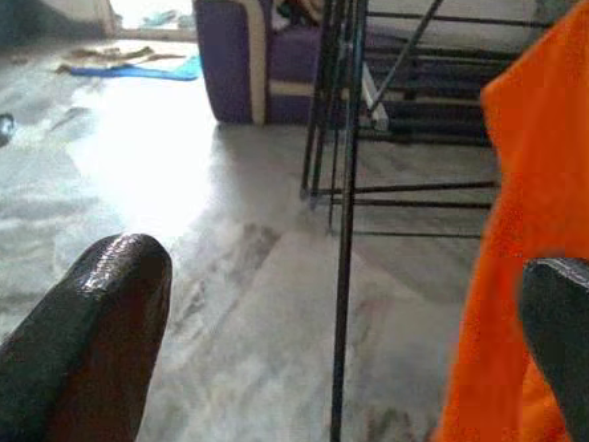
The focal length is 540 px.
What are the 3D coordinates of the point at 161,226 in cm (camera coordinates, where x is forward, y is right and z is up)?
(136.5, -33.6, -1.4)

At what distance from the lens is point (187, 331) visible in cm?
108.0

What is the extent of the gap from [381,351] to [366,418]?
0.161 metres

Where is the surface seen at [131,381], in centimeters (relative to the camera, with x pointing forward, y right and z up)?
(8.3, -2.5, -2.5)

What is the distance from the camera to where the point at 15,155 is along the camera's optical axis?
162.7 centimetres

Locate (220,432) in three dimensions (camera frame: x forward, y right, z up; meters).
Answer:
(0.900, -0.125, -0.359)

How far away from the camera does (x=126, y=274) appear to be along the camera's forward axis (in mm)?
83

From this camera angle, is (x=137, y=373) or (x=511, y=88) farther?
(x=511, y=88)

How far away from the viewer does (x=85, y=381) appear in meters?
0.065

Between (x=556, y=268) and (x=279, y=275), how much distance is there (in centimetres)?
114.9

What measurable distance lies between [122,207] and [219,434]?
0.739 m

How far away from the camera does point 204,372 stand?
999 mm

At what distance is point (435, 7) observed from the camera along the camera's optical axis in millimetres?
488

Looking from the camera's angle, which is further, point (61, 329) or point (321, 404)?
point (321, 404)

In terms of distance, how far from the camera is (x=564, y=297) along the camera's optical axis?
8.5 centimetres

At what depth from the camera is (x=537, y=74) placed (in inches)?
12.60

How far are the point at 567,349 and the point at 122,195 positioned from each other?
148.0 cm

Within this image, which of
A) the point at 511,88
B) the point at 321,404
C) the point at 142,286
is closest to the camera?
the point at 142,286

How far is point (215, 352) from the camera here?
1038mm

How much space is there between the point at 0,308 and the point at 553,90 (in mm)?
1137

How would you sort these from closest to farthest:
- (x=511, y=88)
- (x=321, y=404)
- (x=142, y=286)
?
(x=142, y=286) < (x=511, y=88) < (x=321, y=404)

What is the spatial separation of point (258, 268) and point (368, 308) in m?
0.273
